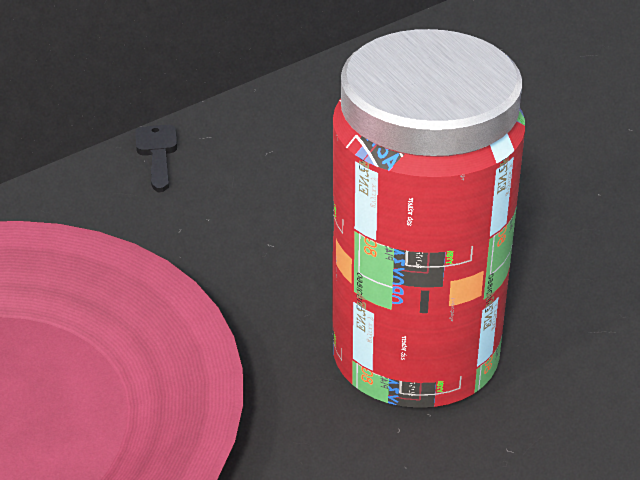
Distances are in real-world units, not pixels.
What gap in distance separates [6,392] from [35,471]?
4.6 cm

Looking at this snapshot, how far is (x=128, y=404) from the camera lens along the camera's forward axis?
21.29 inches

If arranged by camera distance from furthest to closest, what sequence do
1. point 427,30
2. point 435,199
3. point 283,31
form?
1. point 283,31
2. point 427,30
3. point 435,199

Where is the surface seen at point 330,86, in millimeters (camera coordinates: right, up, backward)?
(6, 83, -728)

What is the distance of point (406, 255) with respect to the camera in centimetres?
48.7

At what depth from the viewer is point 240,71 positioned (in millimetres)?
1214

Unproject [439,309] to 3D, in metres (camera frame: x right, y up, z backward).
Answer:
(0.045, -0.026, -0.503)

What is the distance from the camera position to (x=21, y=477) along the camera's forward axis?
0.512m

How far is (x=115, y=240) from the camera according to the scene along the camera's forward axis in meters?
0.597

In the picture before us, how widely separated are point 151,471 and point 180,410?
0.103ft

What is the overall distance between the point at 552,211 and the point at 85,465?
0.259m

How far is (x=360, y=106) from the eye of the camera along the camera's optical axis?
0.464 meters

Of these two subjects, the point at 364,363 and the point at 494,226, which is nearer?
the point at 494,226

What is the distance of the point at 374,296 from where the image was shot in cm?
50.6

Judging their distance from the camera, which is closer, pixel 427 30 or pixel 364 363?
pixel 427 30

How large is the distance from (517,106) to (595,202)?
0.190 metres

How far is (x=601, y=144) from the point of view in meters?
0.686

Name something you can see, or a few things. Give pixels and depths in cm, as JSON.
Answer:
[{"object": "key", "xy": [158, 148], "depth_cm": 67.8}]
